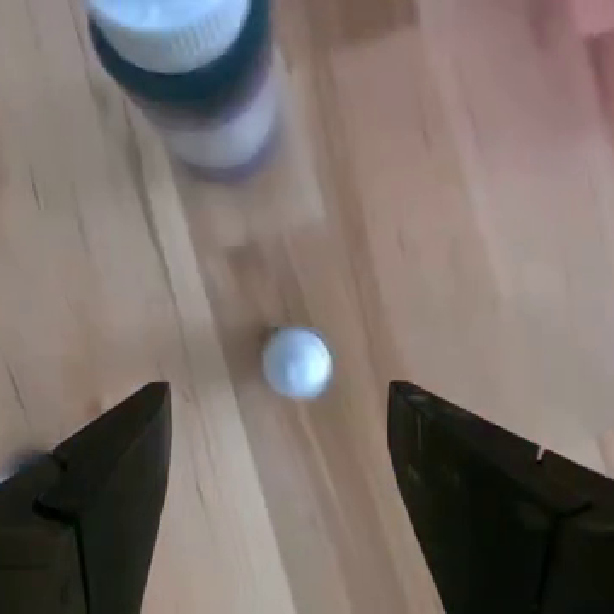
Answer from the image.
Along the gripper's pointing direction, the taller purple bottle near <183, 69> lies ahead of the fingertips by 0.008 m.
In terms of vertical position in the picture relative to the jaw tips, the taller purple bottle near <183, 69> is further up.
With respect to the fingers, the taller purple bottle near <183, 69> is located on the left.
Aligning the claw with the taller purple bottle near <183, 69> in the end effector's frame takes 0.019 m left and 0.061 m up.
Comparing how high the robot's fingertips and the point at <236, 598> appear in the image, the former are higher.
